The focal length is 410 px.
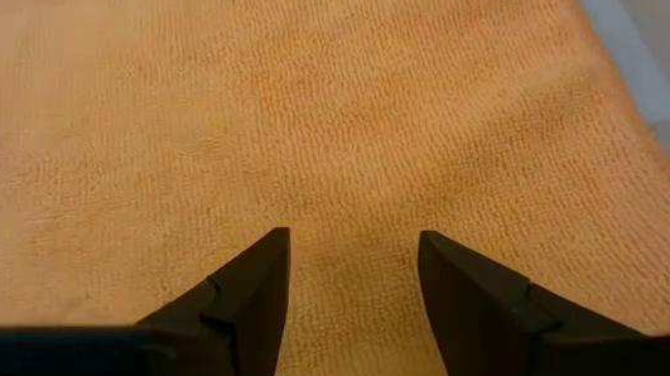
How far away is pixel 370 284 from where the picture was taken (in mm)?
121

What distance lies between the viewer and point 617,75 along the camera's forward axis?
14.4 centimetres

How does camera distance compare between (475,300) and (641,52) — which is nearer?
(475,300)

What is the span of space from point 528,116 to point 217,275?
11.4cm

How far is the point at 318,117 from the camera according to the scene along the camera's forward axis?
13.7 cm

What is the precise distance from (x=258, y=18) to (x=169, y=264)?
0.304 feet

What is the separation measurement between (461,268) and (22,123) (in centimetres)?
14.8

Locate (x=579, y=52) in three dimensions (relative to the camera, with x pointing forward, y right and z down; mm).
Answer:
(147, 86, -48)

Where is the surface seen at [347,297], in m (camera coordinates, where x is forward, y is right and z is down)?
(0.120, 0.004, 0.031)

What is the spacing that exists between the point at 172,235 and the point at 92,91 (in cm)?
6.2

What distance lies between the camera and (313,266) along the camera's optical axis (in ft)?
0.402

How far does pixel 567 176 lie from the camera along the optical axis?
0.434ft

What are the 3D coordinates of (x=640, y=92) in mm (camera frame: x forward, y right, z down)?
(143, 104, -32)

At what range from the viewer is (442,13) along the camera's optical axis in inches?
5.96

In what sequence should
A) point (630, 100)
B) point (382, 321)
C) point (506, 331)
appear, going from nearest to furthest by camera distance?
point (506, 331)
point (382, 321)
point (630, 100)

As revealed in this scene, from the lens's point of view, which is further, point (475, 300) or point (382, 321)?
point (382, 321)

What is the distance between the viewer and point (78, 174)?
0.426ft

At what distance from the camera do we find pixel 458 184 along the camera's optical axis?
130 millimetres

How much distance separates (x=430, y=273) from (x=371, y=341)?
3.3cm

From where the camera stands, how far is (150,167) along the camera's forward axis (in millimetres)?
131

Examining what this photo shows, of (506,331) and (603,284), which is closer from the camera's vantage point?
(506,331)

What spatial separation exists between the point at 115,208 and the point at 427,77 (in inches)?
4.41

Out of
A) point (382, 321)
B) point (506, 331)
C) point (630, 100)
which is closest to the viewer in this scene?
point (506, 331)
